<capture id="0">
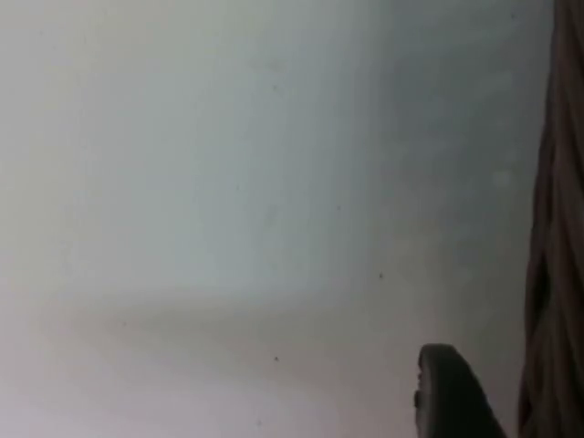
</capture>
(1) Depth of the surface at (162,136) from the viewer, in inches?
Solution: about 5.8 inches
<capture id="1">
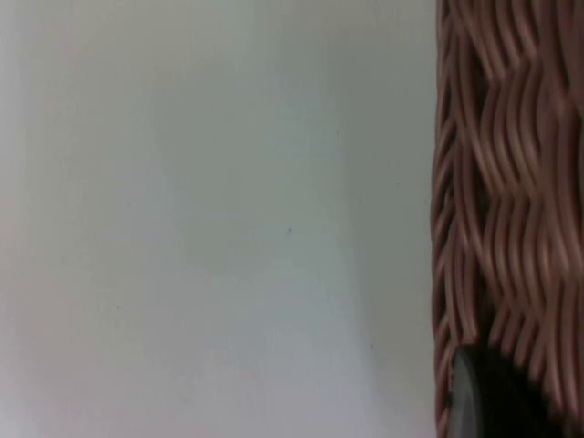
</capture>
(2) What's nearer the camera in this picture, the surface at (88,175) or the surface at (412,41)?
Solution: the surface at (88,175)
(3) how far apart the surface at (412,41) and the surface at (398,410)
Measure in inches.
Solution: about 7.3 inches
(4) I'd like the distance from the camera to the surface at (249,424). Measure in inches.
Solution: about 9.6 inches
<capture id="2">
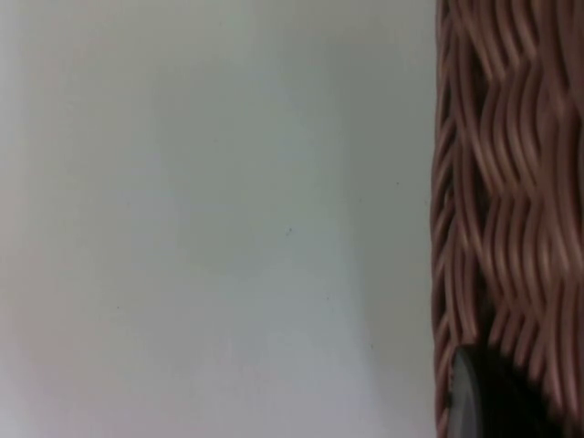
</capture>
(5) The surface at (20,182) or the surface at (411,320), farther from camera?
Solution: the surface at (411,320)
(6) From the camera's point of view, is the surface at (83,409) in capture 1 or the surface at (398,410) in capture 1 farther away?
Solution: the surface at (398,410) in capture 1
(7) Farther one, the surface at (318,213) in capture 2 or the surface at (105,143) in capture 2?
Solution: the surface at (318,213) in capture 2
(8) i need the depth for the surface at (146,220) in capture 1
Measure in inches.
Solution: about 9.1 inches
